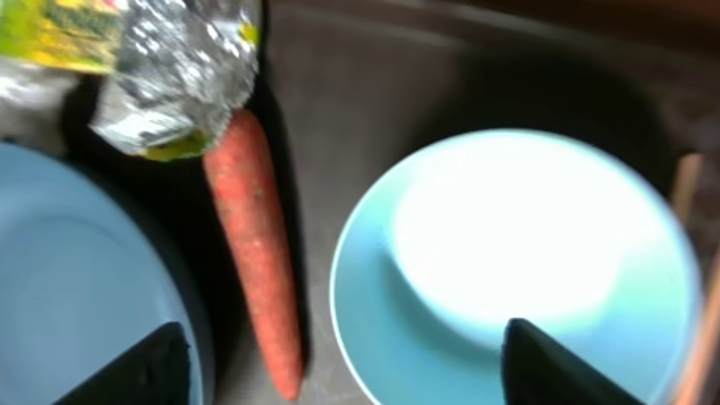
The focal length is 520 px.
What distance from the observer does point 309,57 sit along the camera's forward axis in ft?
0.735

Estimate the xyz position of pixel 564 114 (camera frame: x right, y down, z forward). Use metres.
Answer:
(0.083, -0.036, 0.211)

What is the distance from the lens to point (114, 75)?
8.83 inches

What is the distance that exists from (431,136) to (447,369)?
0.324 feet

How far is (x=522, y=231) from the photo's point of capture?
22.2 cm

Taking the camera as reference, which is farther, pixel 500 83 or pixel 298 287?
pixel 298 287

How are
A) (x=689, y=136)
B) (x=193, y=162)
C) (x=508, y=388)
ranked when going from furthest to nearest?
(x=193, y=162)
(x=689, y=136)
(x=508, y=388)

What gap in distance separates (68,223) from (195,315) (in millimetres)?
101

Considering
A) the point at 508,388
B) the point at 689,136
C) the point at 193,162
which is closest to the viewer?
the point at 508,388

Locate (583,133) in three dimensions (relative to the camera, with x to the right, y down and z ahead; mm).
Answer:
(90, -28, 211)

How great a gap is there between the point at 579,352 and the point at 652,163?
0.082 metres

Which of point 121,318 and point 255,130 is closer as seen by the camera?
point 255,130

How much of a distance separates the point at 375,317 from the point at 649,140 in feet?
0.424

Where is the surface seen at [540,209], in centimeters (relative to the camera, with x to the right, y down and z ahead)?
(7.5, 0.3, 21.8)

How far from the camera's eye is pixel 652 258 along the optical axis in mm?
188

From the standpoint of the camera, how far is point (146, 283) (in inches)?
10.06

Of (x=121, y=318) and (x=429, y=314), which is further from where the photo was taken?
(x=121, y=318)

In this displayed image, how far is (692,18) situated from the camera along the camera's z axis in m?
0.199

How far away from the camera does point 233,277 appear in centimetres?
24.8

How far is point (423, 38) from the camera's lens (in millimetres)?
215

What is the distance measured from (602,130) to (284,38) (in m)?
0.139

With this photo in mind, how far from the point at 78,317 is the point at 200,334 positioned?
99mm

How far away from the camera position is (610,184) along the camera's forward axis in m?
0.176
